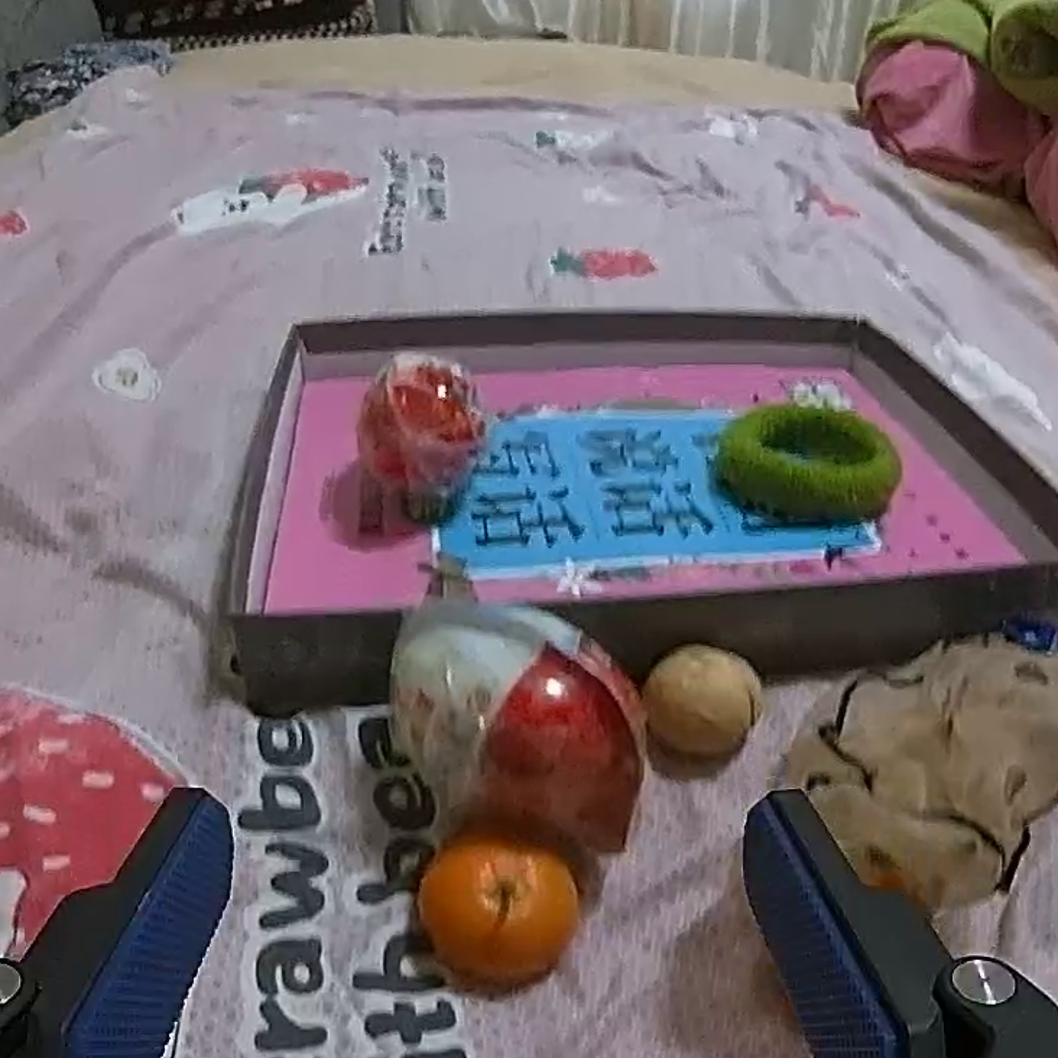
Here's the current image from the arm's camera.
Starting from the centre of the picture, which direction leads away from the walnut, left or right?
left
Suppose the orange near [497, 909] leans over sideways onto the walnut. Which side of the orange near [497, 909] should be propped, left or right, camera's view?
right
Which half of the photo would you search to find the part of the crumpled beige cloth near [941, 760], left or right?
right
When the crumpled beige cloth near [941, 760] is dragged toward the photo's centre, which side of it leads, right or left?
left
